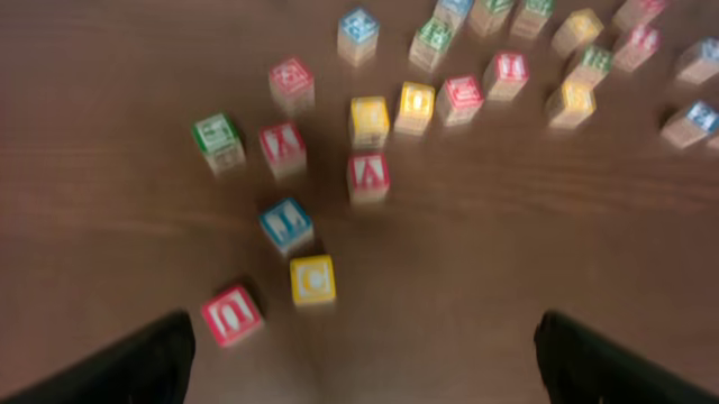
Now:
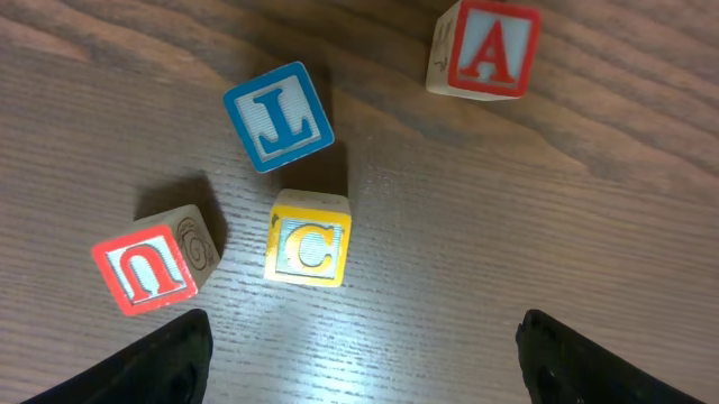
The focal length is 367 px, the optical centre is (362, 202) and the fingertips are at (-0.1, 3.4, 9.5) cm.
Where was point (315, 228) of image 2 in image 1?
[314, 268]
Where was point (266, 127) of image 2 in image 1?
[281, 226]
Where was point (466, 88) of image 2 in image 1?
[364, 189]
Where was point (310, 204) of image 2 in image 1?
[310, 258]
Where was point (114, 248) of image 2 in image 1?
[212, 305]
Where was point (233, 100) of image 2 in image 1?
[262, 218]
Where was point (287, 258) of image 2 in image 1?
[304, 288]
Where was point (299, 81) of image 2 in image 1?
[291, 202]
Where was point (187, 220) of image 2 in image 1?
[244, 291]
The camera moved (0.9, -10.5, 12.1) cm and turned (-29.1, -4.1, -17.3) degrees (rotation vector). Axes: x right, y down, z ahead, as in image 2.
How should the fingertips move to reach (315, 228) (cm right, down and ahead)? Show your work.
In image 1: (314, 268)
Lens distortion: small
With the camera's turn undone = (314, 268) rotated by (29.1, 4.1, 17.3) degrees = (350, 65)
Shift in y = 65 - 228 = -163 px
Pixels from centre = 65 - 202 = -137 px
Depth = (focal length * move down - pixels from centre * move ahead) / shift = (367 * (-10.5) - (-137) * 12.1) / (-163) = (-3853.5 - (-1657.7)) / (-163) = -2195.8 / (-163) = 13.5 cm
Right of the camera = (x - centre x) * depth / focal length = (315 - 362) * 13.5 / 367 = -1.7 cm
Down from the camera = (y - centre y) * depth / focal length = (228 - 202) * 13.5 / 367 = 1.0 cm
Offset = (right, down, depth) - fingertips = (-1.7, 1.0, 13.5) - (-0.1, 3.4, 9.5) = (-1.6, -2.4, 4.0) cm
Between the fingers? no
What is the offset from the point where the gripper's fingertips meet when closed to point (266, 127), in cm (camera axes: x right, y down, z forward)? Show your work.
In image 1: (281, 226)
Lens distortion: small
With the camera's turn undone = (281, 226) rotated by (29.1, 4.1, 17.3) degrees = (327, 7)
Shift in y = 7 - 127 = -120 px
Pixels from centre = 7 - 202 = -195 px
Depth = (focal length * move down - pixels from centre * move ahead) / shift = (367 * (-10.5) - (-195) * 12.1) / (-120) = (-3853.5 - (-2359.5)) / (-120) = -1494 / (-120) = 12.4 cm
Right of the camera = (x - centre x) * depth / focal length = (266 - 362) * 12.4 / 367 = -3.2 cm
Down from the camera = (y - centre y) * depth / focal length = (127 - 202) * 12.4 / 367 = -2.5 cm
Offset = (right, down, depth) - fingertips = (-3.2, -2.5, 12.4) - (-0.1, 3.4, 9.5) = (-3.1, -5.9, 2.9) cm
Between the fingers? no
